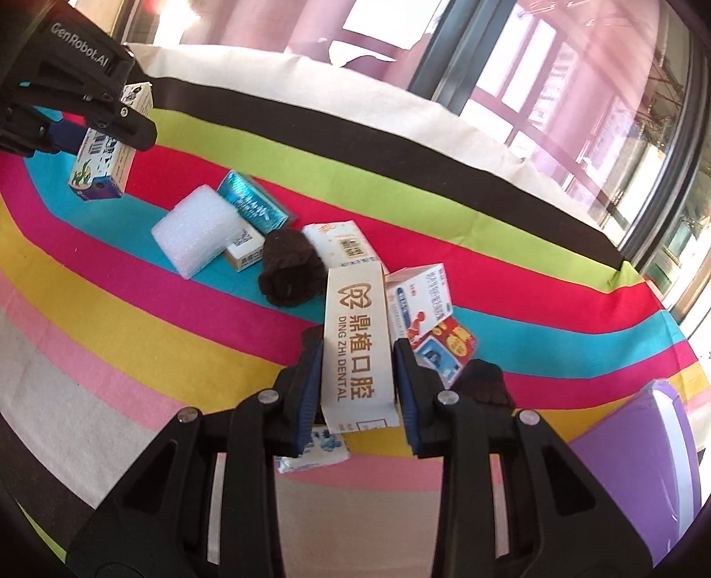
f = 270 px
> Tell me: the bubble-wrap block or the small blue-and-white packet, which is nearer the camera?
The small blue-and-white packet.
> How much is the width of the tall cream dental box @ (x=358, y=343)?
About 2.8 cm.
> From the camera, how far is the teal foil box @ (x=251, y=202)?
About 21.0 cm.
> For this image, determine the depth of the striped tablecloth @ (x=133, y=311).
About 13.1 cm.
